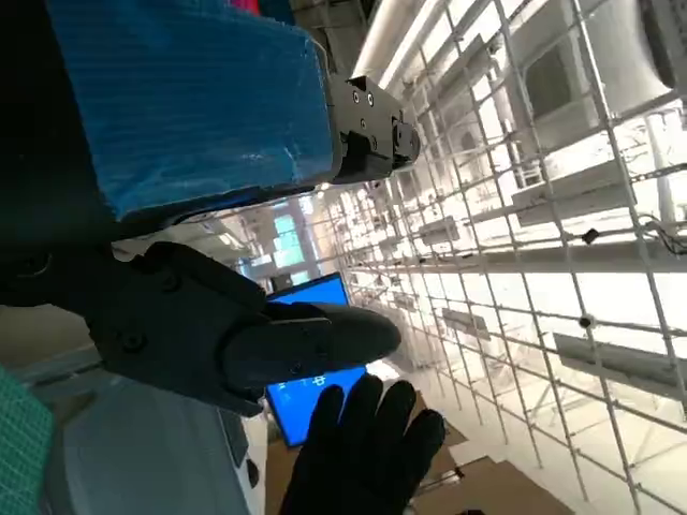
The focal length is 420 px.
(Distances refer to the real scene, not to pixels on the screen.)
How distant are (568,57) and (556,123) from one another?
0.463 meters

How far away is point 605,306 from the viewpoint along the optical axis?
316.0cm

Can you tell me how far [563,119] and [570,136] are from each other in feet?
0.445

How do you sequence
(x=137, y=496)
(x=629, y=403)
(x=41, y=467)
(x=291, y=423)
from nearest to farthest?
(x=41, y=467)
(x=137, y=496)
(x=291, y=423)
(x=629, y=403)

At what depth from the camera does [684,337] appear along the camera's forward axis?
2.587 m

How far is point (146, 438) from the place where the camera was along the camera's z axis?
0.983 metres

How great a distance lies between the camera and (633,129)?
97.71 inches

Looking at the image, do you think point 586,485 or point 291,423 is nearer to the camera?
point 291,423

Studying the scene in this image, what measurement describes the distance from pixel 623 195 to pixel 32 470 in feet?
10.426

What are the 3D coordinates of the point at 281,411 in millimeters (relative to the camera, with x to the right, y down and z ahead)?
(-205, 514, 1427)

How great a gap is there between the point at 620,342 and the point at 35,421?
3.652 meters

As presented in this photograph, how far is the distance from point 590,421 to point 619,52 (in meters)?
2.986

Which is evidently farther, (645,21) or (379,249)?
(379,249)

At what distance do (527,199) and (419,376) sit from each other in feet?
10.735

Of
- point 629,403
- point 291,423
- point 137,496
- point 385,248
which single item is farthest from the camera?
point 385,248

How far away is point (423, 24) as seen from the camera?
400.5 centimetres

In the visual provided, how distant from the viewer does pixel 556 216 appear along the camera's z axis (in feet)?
10.597

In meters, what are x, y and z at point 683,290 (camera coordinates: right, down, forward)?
(2.058, 0.181, 2.514)

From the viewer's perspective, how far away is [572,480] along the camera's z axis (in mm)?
3708

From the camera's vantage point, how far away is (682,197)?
2360mm

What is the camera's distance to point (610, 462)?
3.432 metres

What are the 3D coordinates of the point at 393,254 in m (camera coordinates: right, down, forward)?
(0.744, -0.079, 6.116)
